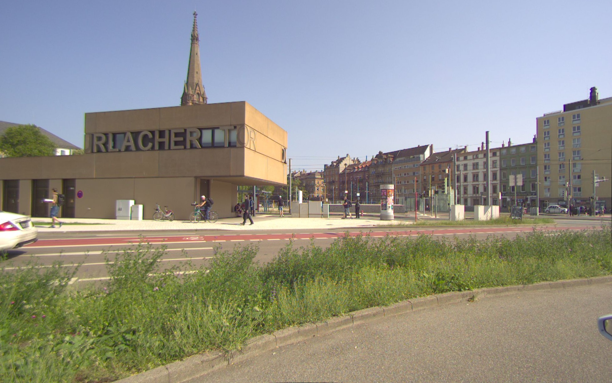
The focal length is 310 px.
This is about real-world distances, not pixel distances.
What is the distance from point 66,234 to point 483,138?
91.8 feet

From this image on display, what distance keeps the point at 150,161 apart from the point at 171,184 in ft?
7.56

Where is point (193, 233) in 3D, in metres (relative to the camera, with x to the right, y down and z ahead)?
(-4.68, 1.55, 12.79)

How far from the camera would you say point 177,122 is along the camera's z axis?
21.3 meters

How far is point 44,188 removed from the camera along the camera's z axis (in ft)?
80.4

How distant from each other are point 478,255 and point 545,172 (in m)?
90.6

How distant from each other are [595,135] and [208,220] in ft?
285

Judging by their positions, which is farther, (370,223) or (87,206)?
(87,206)

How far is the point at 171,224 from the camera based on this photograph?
16459mm

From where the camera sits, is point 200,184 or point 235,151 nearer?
point 235,151

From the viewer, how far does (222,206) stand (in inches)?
975

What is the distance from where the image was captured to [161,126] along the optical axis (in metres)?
21.6

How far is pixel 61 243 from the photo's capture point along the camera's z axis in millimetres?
9584

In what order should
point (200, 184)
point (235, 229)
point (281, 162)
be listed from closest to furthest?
point (235, 229) < point (200, 184) < point (281, 162)

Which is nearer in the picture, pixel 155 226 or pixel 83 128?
pixel 155 226

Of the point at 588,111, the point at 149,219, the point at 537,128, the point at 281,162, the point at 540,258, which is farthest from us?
the point at 537,128

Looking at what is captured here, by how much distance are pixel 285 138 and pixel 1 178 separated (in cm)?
2311

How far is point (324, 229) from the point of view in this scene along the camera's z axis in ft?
50.7

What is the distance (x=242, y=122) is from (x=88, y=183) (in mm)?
12816

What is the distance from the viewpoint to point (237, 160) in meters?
20.2

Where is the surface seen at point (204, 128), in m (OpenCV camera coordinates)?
(-7.05, -4.27, 21.22)

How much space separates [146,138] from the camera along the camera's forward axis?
872 inches

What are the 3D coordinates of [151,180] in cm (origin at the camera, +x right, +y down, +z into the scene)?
(-1085, -91, 2176)
